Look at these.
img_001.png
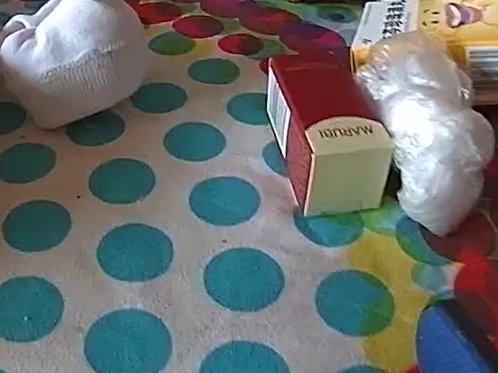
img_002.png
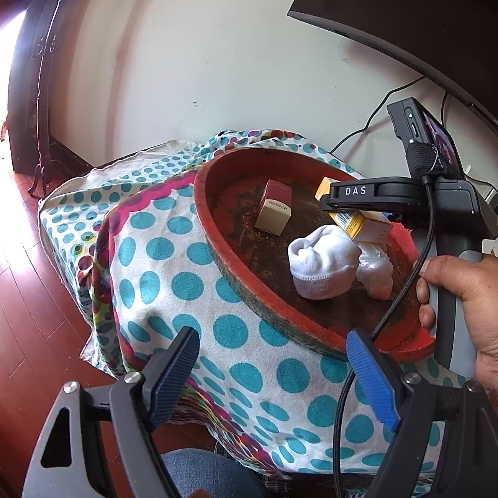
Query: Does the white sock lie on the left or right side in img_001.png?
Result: left
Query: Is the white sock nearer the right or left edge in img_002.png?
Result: right
